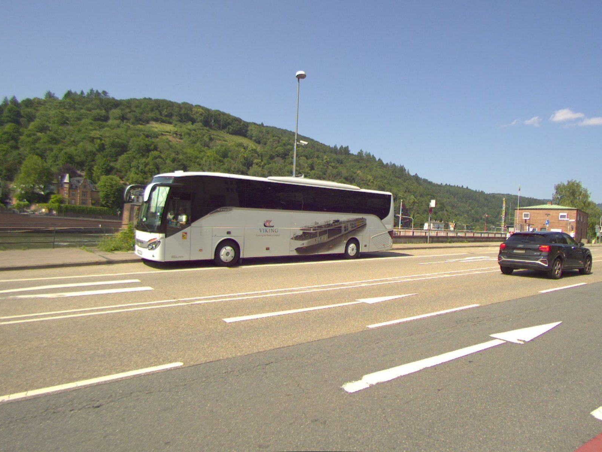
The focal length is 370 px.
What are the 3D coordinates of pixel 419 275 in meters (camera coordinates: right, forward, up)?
(3.63, 11.14, -1.46)

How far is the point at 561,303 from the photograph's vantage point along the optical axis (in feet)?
23.8

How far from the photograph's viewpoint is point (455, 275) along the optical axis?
37.2ft

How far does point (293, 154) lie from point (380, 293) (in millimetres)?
15690

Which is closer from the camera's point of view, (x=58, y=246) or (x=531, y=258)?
(x=531, y=258)

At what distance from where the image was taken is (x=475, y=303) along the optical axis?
719cm

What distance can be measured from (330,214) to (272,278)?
7.80 meters

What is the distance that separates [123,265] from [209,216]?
3.27 metres

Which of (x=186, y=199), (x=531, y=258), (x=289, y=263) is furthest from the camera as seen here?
(x=289, y=263)

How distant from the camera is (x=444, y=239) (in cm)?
3501

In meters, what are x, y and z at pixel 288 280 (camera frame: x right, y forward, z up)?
(-0.33, 10.10, -1.43)

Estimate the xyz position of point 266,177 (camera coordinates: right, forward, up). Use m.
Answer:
(-1.43, 15.47, 1.95)

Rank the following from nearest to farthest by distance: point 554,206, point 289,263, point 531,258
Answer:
1. point 531,258
2. point 289,263
3. point 554,206

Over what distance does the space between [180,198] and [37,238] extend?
25.6 feet

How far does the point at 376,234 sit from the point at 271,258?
21.4ft

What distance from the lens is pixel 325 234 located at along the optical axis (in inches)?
695

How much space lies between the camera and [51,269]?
11.7m

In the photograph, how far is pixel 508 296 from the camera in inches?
309

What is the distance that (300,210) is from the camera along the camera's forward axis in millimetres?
16614

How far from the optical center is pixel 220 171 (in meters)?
14.3

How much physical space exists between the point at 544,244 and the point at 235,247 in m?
10.9

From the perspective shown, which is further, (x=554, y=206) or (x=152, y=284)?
(x=554, y=206)
